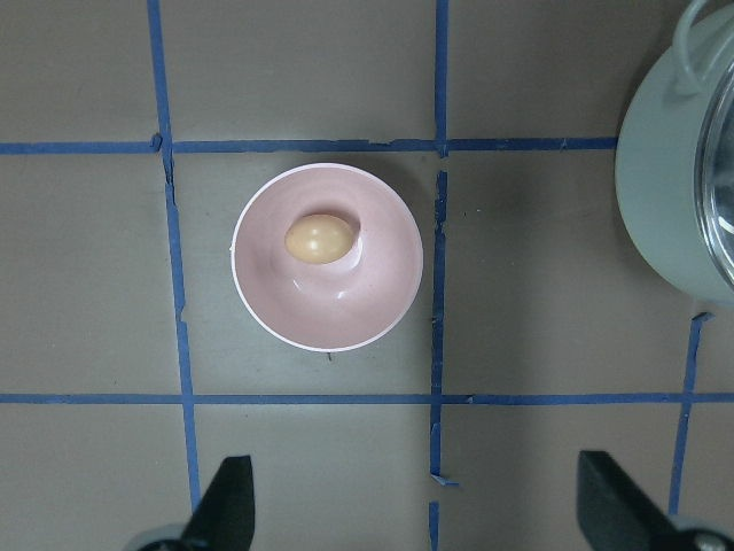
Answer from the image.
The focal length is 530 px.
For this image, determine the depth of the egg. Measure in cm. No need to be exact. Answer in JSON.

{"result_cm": 44}

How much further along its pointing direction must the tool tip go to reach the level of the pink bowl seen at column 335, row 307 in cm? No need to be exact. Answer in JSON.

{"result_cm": 31}

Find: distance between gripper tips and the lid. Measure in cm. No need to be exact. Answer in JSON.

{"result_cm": 31}

